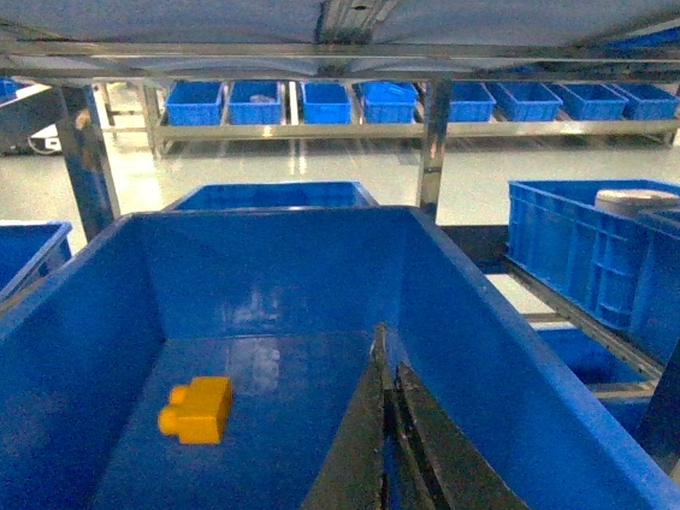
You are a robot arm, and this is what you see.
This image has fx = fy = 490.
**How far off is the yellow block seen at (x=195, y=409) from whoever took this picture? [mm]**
Depth: 449mm.

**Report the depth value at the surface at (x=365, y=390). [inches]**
Close to 3.3in.

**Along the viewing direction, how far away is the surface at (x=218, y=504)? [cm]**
I'd estimate 39.0cm.

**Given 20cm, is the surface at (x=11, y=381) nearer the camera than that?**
no

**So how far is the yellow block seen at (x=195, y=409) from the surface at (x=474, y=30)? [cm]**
40.5cm

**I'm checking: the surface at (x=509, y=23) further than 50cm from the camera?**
no

